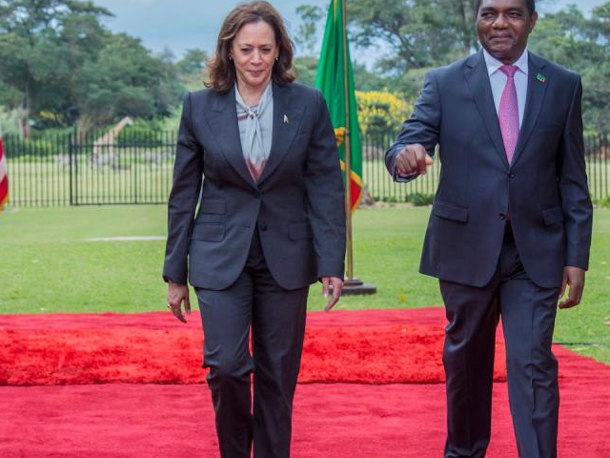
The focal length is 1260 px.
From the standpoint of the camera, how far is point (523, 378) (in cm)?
441

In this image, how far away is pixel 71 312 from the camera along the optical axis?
471 inches

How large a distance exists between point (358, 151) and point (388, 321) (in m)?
3.03

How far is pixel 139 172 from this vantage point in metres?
50.0

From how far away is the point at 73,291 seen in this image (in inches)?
545

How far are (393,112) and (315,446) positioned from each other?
43572 millimetres

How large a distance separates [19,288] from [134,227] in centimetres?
1120

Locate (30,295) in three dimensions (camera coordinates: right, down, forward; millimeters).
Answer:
(-2939, 711, 13515)

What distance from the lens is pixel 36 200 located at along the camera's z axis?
3594 cm

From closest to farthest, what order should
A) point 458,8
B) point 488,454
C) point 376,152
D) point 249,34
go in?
point 249,34, point 488,454, point 376,152, point 458,8

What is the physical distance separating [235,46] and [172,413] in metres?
2.81

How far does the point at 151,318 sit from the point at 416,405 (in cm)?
476

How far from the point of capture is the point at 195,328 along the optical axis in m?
10.2

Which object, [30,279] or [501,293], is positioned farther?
[30,279]

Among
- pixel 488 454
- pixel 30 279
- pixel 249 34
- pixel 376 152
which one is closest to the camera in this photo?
pixel 249 34

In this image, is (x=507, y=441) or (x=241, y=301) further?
(x=507, y=441)

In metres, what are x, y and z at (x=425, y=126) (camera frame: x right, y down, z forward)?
(0.46, -0.39, 4.78)

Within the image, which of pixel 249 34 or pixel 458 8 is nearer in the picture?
pixel 249 34

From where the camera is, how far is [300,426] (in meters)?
6.35

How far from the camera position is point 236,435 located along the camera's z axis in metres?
4.55

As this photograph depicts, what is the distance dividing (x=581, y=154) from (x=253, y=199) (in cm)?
123

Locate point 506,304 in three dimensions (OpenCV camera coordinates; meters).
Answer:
(0.74, 0.28, 4.62)

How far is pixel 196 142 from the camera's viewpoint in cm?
455
